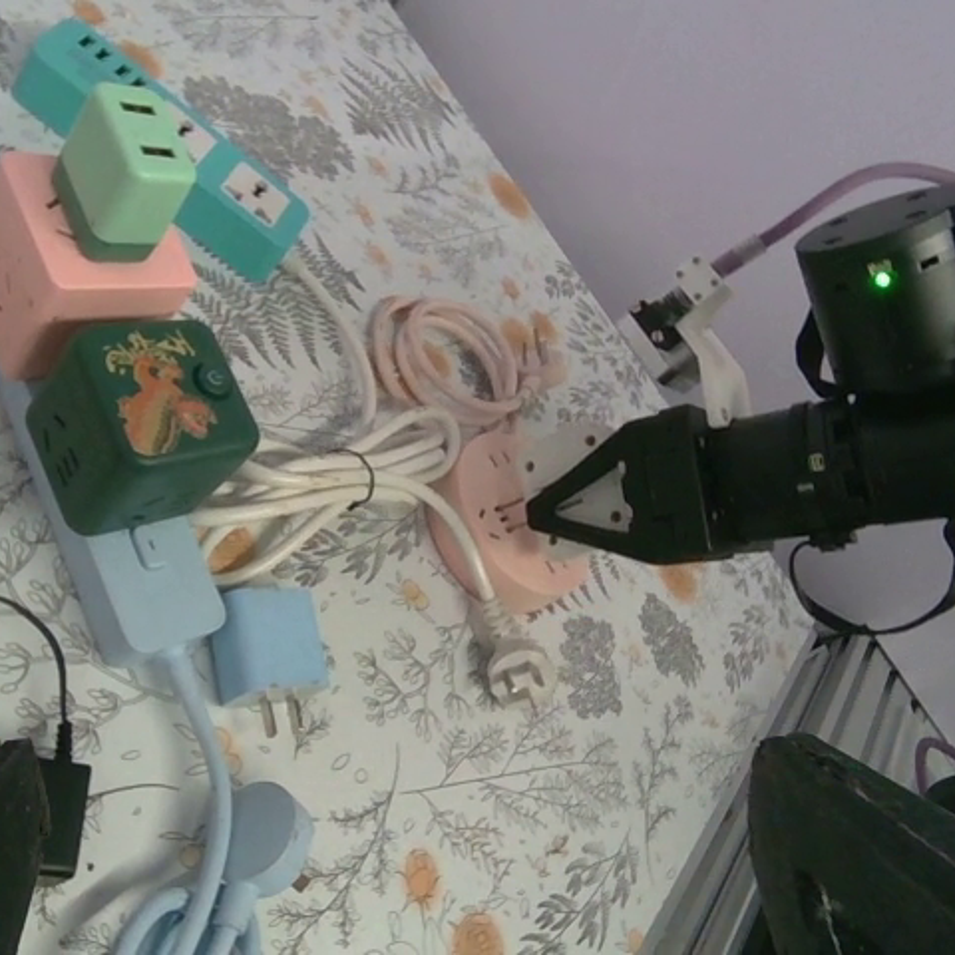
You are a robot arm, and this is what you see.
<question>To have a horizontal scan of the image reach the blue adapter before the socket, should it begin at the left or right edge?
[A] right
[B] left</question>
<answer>[B]</answer>
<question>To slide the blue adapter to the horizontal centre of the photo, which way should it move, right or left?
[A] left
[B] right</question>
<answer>[B]</answer>
